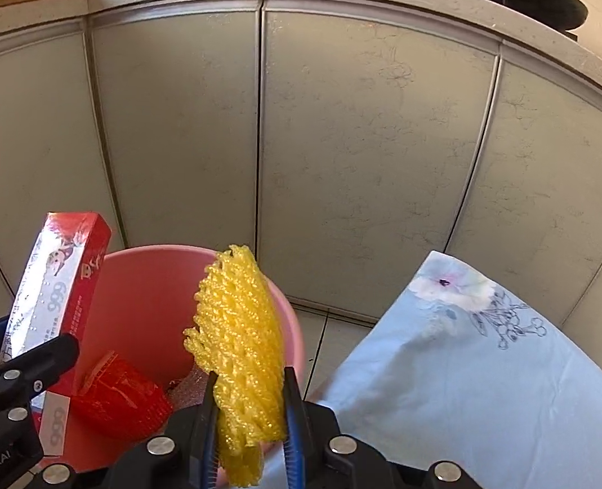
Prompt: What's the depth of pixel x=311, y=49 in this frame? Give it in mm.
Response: about 518 mm

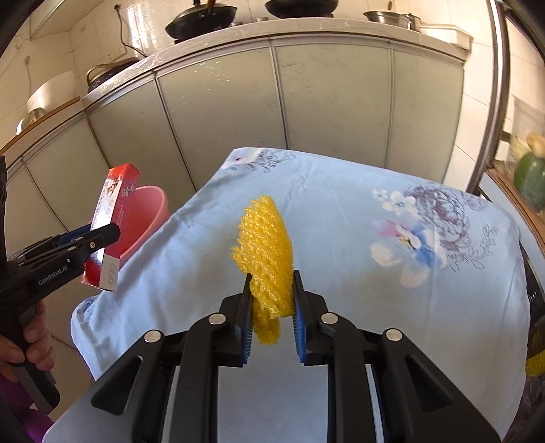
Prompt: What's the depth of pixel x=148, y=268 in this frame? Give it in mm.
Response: about 246 mm

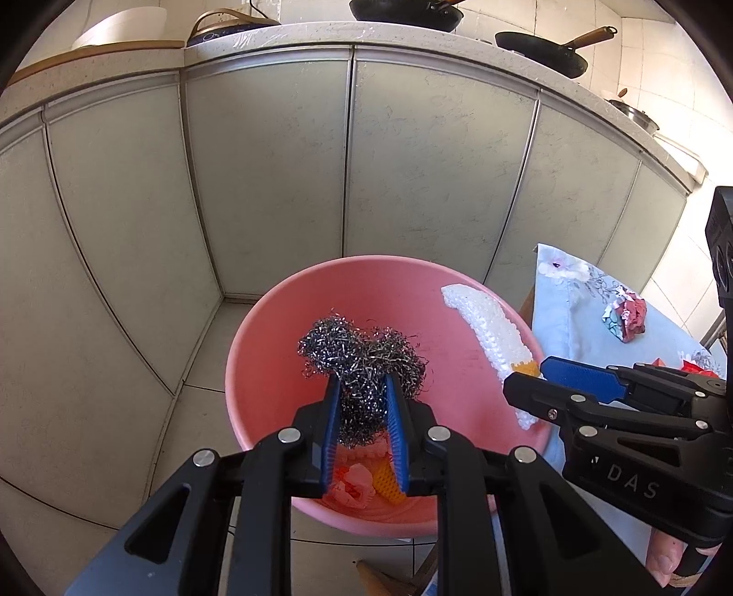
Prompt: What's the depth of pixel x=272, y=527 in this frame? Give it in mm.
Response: about 43 mm

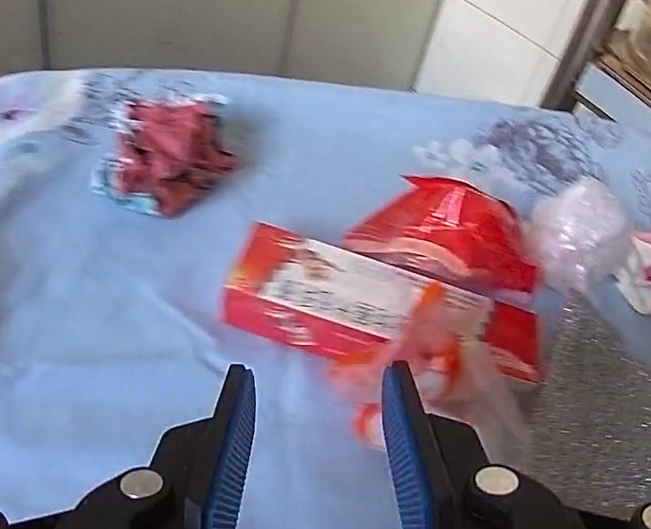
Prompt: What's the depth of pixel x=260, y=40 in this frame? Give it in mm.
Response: about 820 mm

